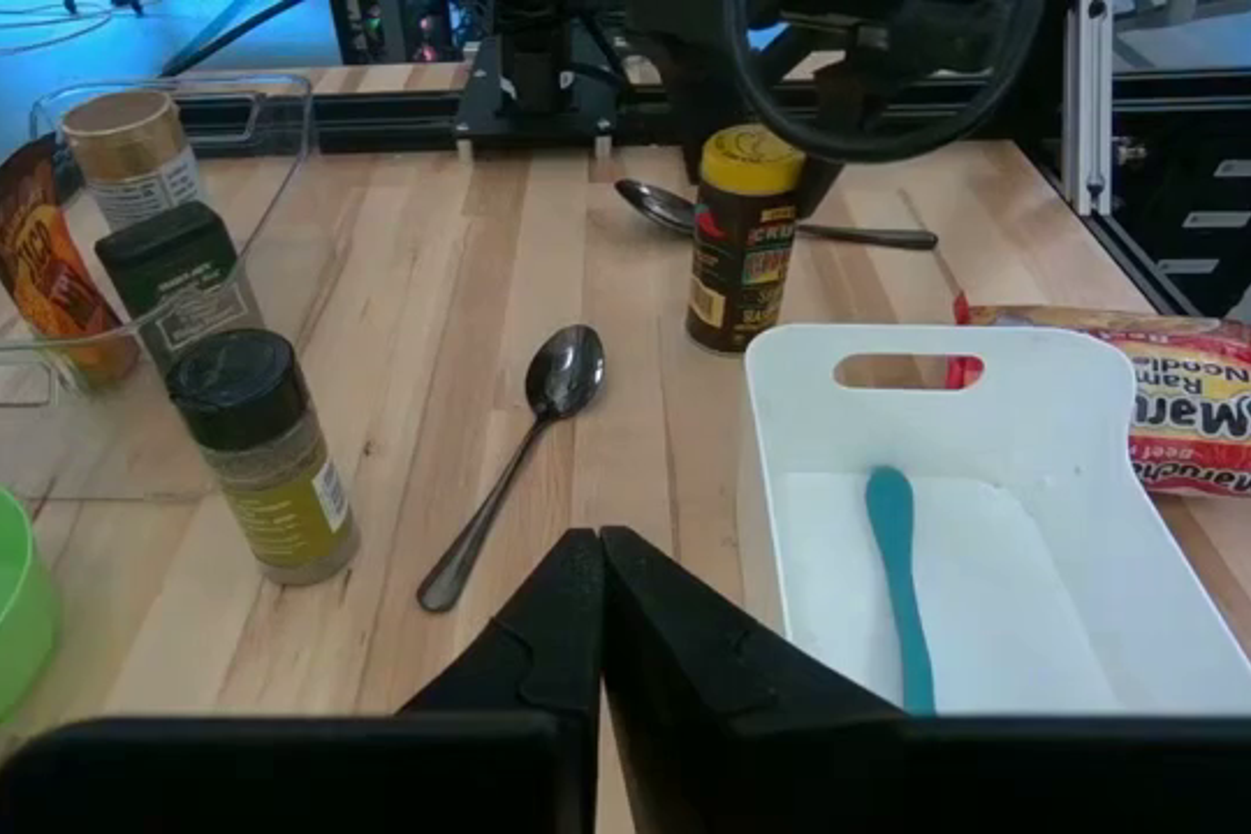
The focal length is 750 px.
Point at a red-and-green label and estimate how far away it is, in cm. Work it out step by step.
Position in the image: (747, 209)
Opposite edges: (694, 265), (784, 275)
Size in the image = sqrt((784 - 694)**2 + (275 - 265)**2) = 91 px
True size ~ 4.5 cm
Depth = focal length * true size / size in the image = 750 * 4.5 / 91 = 37.1 cm
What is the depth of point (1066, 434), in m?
0.296
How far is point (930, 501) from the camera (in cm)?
32.6
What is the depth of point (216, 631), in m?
0.305
